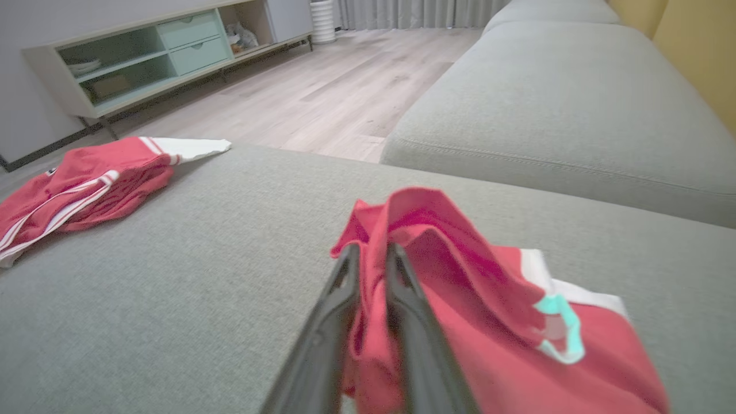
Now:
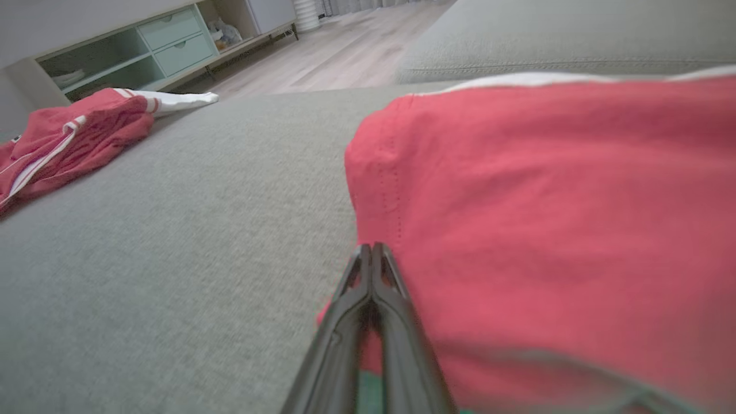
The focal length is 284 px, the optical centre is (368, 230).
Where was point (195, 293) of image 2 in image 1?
[207, 368]
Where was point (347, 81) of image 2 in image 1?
[353, 105]
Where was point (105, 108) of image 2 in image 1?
[136, 165]
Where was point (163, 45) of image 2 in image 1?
[180, 45]
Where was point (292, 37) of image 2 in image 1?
[307, 47]
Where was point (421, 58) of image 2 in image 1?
[412, 130]
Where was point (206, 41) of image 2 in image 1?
[223, 44]
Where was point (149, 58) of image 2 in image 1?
[165, 56]
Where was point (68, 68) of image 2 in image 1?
[85, 57]
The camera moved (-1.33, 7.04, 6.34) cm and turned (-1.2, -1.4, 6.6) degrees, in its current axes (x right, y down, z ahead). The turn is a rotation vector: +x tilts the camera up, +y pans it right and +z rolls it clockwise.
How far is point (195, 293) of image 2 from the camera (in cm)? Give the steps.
In image 1: (207, 368)
Lens distortion: small
With the camera's turn undone = (207, 368) rotated by (1.2, 1.4, -6.6) degrees = (234, 376)
Shift in y = 376 - 293 = 83 px
Pixels from centre = 376 - 230 = 146 px
Depth = (focal length * move down - pixels from centre * move ahead) / shift = (284 * 7.04 - 146 * 6.34) / 83 = (1999.36 - 925.64) / 83 = 1073.72 / 83 = 12.9 cm
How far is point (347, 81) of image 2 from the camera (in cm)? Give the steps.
In image 1: (353, 105)
Lens distortion: small
With the camera's turn undone = (353, 105) rotated by (1.2, 1.4, -6.6) degrees = (345, 100)
Shift in y = 100 - 81 = 19 px
Pixels from centre = 100 - 230 = -130 px
Depth = (focal length * move down - pixels from centre * move ahead) / shift = (284 * 7.04 - (-130) * 6.34) / 19 = (1999.36 - (-824.2)) / 19 = 2823.56 / 19 = 148.6 cm
